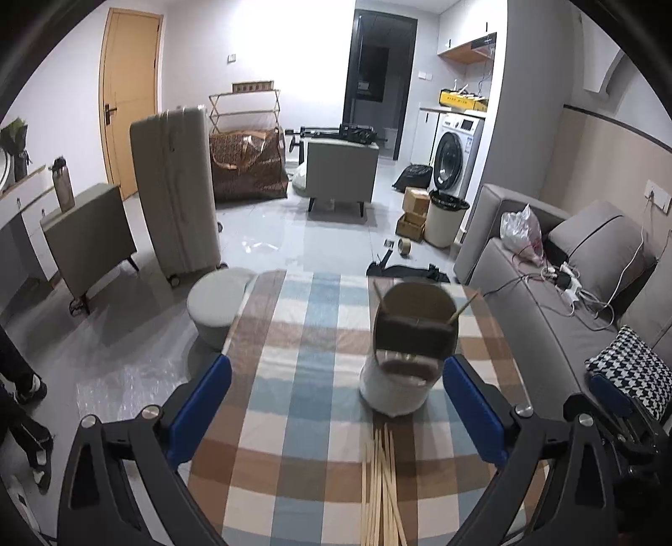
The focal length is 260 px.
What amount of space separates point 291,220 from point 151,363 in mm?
1158

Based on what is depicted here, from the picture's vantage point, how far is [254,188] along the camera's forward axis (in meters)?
1.677

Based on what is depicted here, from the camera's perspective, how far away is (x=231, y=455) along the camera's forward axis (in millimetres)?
283

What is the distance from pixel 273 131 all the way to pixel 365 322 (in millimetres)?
1687

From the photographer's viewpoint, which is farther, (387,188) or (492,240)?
(387,188)

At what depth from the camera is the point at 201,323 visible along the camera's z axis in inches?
26.47

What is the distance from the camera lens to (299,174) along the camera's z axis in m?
1.864

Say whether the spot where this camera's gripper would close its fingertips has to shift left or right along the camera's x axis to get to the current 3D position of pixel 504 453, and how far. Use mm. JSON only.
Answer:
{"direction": "right", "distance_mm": 52}

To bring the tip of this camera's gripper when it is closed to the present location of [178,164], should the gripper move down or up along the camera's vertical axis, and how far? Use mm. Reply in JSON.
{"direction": "up", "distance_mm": 461}

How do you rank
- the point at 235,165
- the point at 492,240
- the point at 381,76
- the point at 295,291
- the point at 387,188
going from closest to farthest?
the point at 295,291 → the point at 492,240 → the point at 235,165 → the point at 387,188 → the point at 381,76

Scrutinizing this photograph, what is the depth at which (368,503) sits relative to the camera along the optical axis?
0.252 meters

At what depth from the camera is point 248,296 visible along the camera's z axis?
52.9 centimetres

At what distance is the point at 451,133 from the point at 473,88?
4.261 ft

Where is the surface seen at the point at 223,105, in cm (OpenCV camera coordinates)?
(-110.0, -177.0, 190.0)

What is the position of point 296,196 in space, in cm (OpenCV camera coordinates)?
(-29.8, -68.4, 187.1)

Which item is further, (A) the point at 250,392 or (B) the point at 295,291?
(B) the point at 295,291

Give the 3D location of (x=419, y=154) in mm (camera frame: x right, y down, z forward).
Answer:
(989, -1560, 2673)

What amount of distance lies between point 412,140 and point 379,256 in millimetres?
2316

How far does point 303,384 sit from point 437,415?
22.7 cm

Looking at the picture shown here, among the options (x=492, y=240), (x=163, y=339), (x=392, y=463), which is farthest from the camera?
(x=492, y=240)

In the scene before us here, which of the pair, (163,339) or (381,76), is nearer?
(163,339)

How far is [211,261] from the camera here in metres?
1.030

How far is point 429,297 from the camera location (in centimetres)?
33.0

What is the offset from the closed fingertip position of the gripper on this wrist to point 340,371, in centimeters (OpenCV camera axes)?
(0.8, 10.7, 28.8)

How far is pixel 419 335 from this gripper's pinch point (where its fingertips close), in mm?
225

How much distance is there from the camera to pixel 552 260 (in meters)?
0.777

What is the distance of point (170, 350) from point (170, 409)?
0.895 metres
